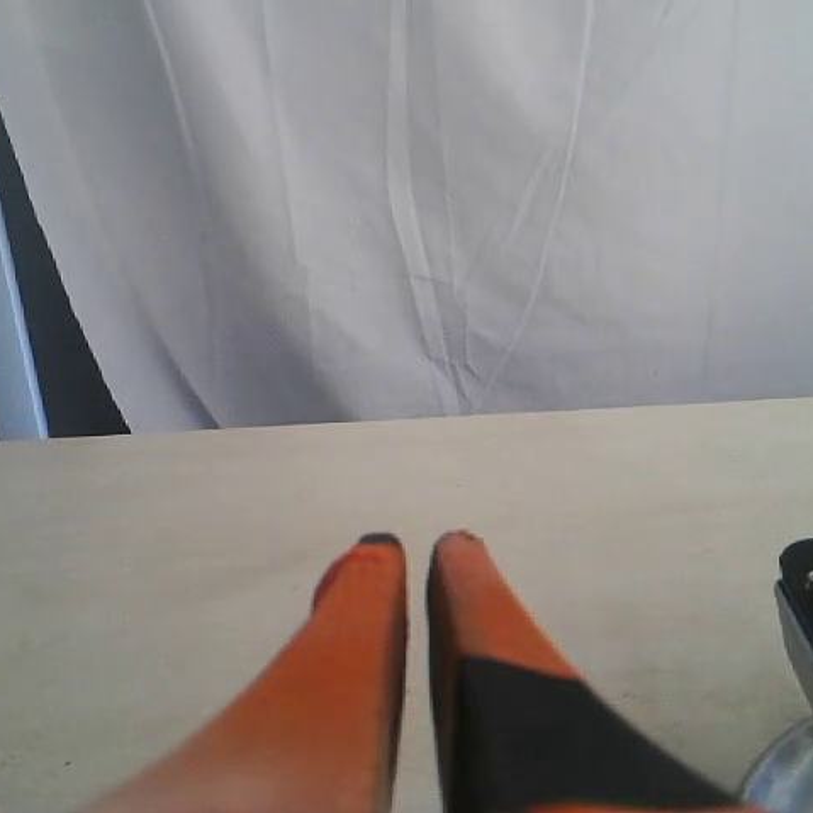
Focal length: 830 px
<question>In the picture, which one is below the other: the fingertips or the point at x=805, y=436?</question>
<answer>The fingertips.</answer>
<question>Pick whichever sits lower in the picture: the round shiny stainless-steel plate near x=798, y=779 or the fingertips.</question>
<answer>The round shiny stainless-steel plate near x=798, y=779.</answer>
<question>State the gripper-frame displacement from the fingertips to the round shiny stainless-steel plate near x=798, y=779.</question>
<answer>15.2 cm right, 19.9 cm down and 15.6 cm forward.</answer>
